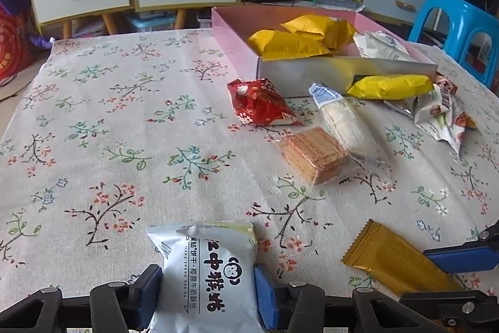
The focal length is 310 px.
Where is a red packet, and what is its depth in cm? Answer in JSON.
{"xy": [261, 103], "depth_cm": 23.8}
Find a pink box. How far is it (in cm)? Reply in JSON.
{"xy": [341, 66], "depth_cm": 27.3}
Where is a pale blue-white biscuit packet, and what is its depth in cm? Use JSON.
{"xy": [207, 283], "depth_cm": 13.9}
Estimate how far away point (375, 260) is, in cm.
16.3
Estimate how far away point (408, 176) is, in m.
0.23
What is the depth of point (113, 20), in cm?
100.8
